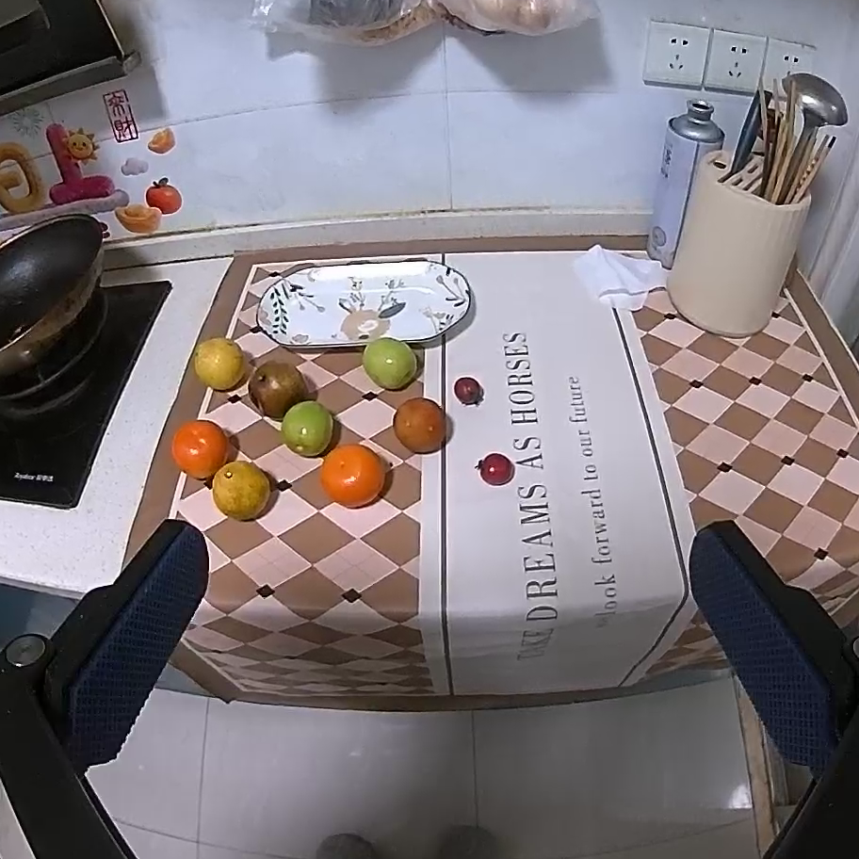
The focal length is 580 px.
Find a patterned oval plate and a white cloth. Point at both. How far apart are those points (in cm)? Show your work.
Patterned oval plate: pixel (345, 302), depth ≈ 76.7 cm
White cloth: pixel (617, 277), depth ≈ 77.8 cm
Difference in the image plane ≈ 37.3 cm
Depth difference = 77.8 − 76.7 = 1.1 cm
Total distance = √(difference in the image plane² + depth difference²) = √(37.3² + 1.1²) = 37.3 cm
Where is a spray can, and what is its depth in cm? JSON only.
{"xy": [695, 133], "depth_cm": 66.5}
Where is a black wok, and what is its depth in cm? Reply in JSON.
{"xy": [15, 302], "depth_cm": 70.7}
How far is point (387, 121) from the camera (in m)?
0.74
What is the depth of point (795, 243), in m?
0.61
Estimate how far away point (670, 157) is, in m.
0.71
